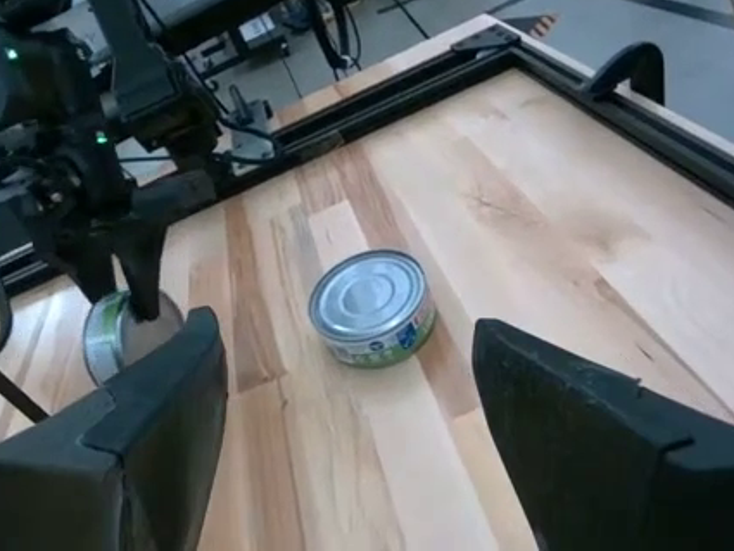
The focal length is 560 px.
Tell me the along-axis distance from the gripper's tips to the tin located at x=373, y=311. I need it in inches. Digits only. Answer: 9.6
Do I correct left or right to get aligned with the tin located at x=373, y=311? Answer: right
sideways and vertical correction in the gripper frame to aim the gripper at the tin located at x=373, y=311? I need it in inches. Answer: 1.4 to the right, then 4.7 down
